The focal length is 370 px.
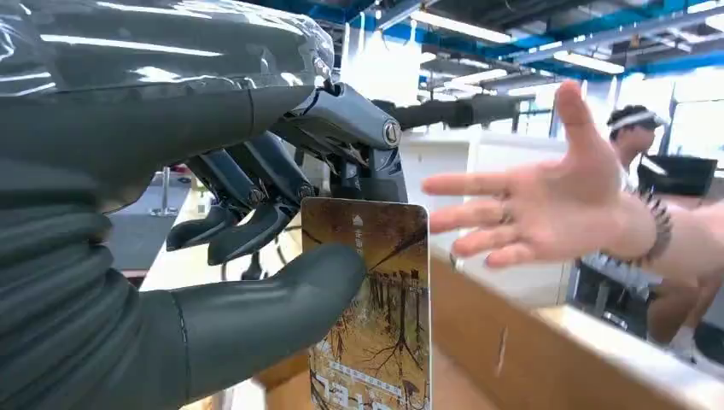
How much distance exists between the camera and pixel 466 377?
0.776 ft

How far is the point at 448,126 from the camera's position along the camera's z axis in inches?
20.68

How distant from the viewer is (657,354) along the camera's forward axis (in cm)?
43.6

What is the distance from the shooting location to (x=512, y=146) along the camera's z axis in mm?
475
